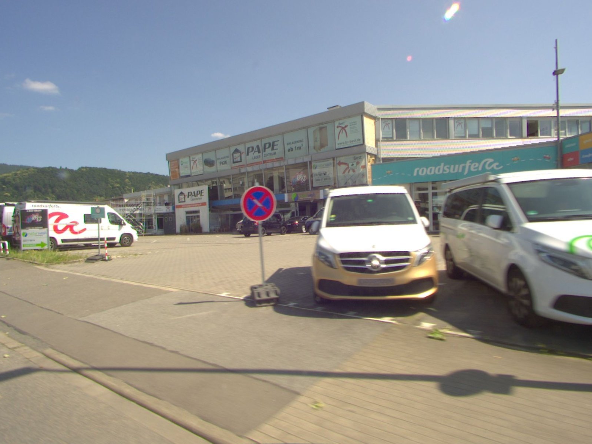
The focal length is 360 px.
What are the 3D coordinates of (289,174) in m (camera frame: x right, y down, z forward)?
(-0.68, -4.73, 37.77)

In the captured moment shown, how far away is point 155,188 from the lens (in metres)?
55.8

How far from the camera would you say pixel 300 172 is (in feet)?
121

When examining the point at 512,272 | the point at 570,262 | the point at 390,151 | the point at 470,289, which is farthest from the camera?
the point at 390,151

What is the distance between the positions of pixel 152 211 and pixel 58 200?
31.3m

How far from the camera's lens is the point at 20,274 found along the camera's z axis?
11145 mm

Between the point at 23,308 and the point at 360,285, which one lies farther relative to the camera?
the point at 23,308

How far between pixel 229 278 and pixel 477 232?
5.53m

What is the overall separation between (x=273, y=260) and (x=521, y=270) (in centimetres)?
833

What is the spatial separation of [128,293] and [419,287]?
5893 mm

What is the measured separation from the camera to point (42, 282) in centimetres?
934

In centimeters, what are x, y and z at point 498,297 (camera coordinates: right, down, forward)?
(324, 117, 589)

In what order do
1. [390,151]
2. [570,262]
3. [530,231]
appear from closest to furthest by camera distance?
[570,262] → [530,231] → [390,151]

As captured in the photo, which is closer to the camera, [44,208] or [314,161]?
[44,208]

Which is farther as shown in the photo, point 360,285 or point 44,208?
point 44,208

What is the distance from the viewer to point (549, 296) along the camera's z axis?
3990mm

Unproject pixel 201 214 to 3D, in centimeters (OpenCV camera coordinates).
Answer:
(-1183, -85, 4504)

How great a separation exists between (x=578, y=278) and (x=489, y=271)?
5.75ft

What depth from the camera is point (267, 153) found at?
39562mm

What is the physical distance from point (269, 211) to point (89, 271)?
7.59m

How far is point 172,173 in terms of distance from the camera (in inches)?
1985

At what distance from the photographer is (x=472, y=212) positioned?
20.4 feet

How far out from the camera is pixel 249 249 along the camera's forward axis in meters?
16.1
